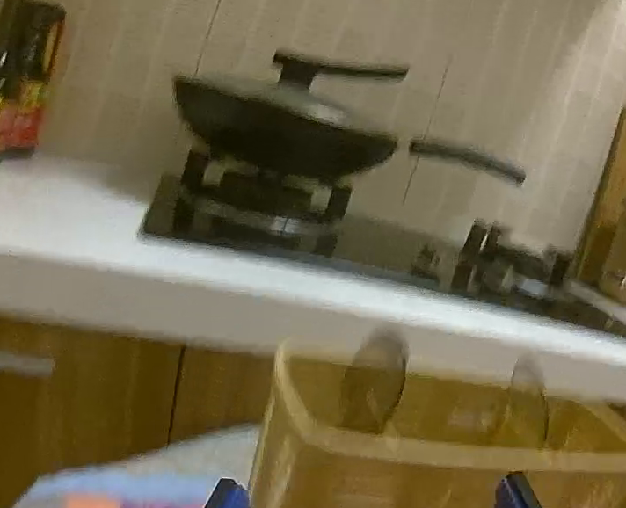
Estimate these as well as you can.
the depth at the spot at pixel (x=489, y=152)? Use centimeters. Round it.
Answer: Roughly 108cm from the viewpoint.
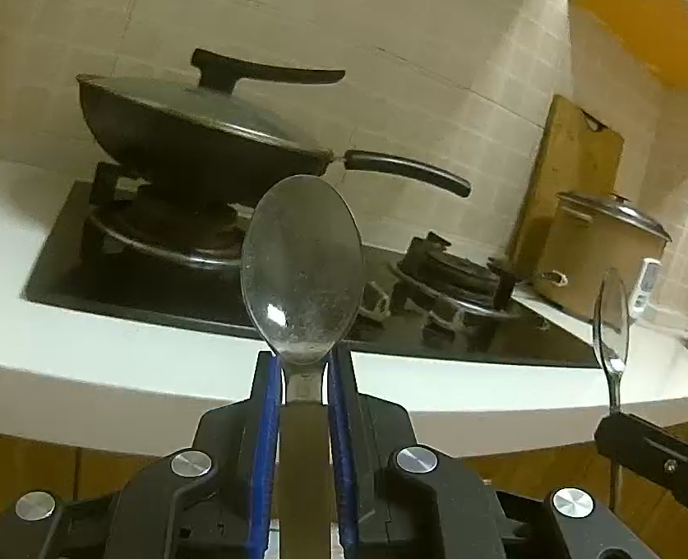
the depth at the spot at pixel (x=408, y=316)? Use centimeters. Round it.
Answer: Roughly 56cm from the viewpoint.
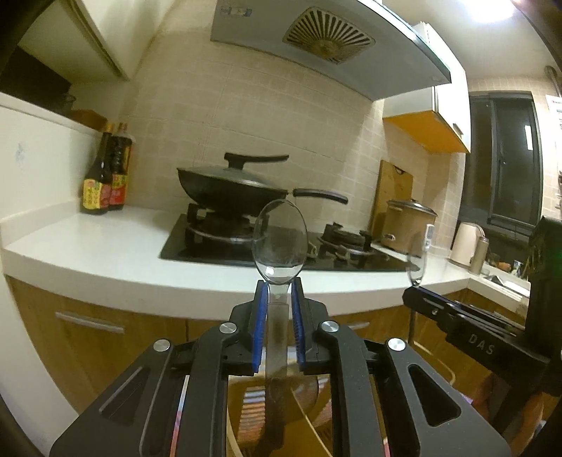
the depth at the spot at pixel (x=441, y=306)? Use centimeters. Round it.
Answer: Roughly 13cm from the viewpoint.
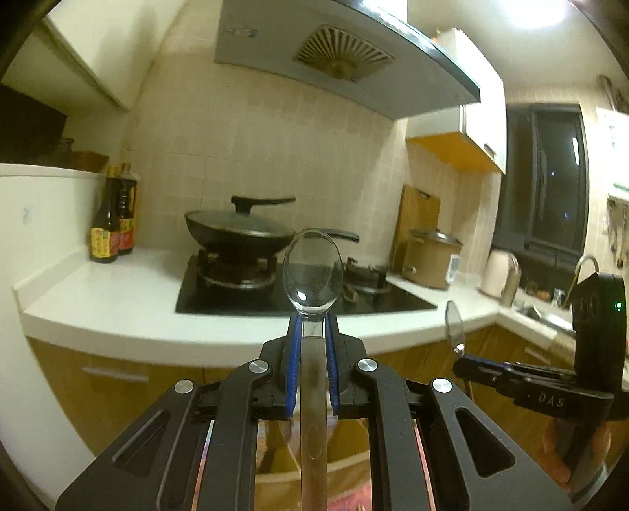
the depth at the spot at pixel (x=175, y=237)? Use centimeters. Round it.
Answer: Roughly 80cm from the viewpoint.
